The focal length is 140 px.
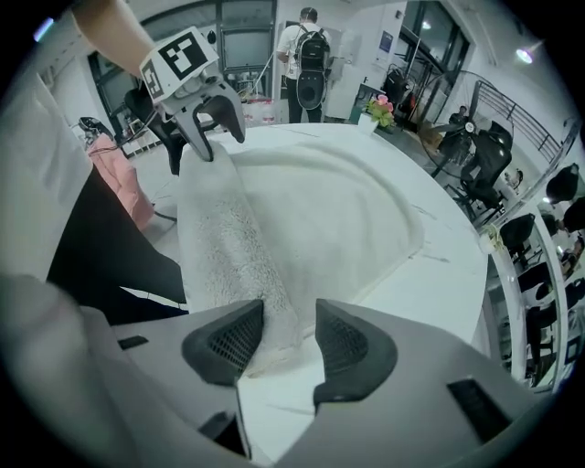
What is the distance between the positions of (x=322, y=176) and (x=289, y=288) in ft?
0.644

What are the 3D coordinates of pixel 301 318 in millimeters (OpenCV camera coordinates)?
(9, 81, 118)

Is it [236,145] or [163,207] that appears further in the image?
[163,207]

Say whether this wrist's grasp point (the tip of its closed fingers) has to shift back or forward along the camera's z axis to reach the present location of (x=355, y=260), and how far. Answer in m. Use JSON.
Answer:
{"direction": "forward", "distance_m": 0.050}

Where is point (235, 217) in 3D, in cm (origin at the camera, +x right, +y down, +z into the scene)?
(-6.2, -1.7, 14.6)

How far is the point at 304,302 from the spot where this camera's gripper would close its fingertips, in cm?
3.2

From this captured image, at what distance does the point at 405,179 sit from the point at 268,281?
15.78 inches

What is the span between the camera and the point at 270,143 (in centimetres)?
28.9

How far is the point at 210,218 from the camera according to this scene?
0.481 ft

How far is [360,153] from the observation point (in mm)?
320

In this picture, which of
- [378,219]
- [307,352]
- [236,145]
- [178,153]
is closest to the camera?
[307,352]

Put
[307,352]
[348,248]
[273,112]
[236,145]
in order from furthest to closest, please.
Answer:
[273,112], [236,145], [348,248], [307,352]

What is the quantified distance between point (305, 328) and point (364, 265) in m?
0.099

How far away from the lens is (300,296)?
129 millimetres

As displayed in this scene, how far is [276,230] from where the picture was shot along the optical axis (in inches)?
6.51

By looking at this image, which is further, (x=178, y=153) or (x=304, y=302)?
(x=178, y=153)

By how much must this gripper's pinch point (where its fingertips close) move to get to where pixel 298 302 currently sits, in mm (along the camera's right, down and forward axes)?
(14, 15, 19)

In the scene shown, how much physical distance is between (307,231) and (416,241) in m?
0.190

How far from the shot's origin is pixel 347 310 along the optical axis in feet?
0.273

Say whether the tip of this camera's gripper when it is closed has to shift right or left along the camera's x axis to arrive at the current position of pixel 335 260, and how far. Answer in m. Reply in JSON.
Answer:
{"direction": "right", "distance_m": 0.057}

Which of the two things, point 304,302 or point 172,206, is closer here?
point 304,302

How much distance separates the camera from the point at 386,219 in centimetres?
20.1

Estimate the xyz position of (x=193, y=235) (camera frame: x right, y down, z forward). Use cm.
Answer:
(-11.1, 0.3, 13.8)

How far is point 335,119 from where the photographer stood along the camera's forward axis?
208.5 cm

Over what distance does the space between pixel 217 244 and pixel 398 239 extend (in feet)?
0.812

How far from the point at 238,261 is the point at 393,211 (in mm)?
259

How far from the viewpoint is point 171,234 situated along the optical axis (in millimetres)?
939
